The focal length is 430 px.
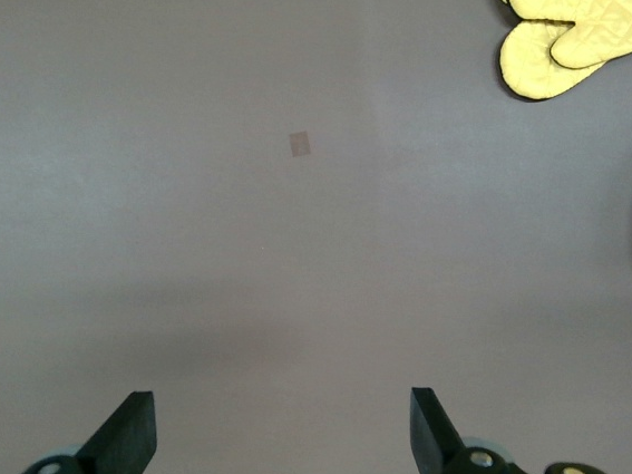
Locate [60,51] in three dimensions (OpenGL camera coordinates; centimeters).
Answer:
(-33.5, 24.3, -55.7)

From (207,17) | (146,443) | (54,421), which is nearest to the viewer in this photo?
(146,443)

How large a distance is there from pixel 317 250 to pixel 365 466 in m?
0.30

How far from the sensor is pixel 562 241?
0.56 m

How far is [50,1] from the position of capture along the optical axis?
55.3 cm

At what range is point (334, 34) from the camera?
0.55 metres

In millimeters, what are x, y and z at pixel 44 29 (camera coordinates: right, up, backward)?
(-356, 271, -556)

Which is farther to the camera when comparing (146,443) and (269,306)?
(269,306)

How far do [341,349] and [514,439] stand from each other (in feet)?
0.86

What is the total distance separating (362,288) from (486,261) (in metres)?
0.17

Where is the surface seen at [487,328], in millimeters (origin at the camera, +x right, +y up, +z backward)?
(226, -120, -570)

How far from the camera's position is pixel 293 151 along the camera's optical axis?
1.833 ft

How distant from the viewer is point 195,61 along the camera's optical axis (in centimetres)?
55.4

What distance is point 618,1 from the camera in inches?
20.42

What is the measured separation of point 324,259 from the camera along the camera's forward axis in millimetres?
567

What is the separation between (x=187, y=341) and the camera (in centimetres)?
57.8

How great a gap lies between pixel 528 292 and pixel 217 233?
1.361ft

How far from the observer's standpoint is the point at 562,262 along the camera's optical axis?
0.56 m

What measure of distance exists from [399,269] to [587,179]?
26.8 cm

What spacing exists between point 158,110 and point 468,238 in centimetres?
43.6

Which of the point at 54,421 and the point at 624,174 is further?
the point at 54,421

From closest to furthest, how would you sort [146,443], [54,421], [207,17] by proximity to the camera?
[146,443]
[207,17]
[54,421]

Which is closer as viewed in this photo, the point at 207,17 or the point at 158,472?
the point at 207,17
